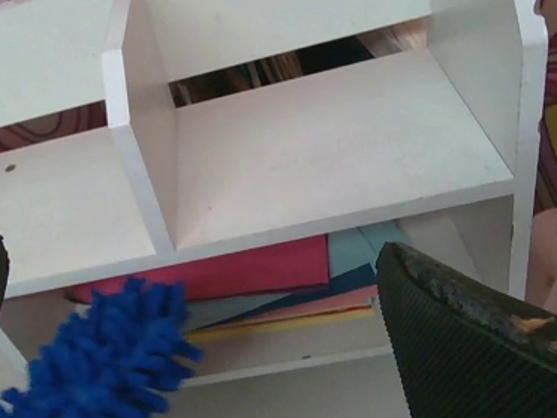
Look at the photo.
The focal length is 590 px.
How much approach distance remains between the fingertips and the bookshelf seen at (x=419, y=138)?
~0.160 m
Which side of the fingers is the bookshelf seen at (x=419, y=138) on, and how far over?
Right: 0.130 m
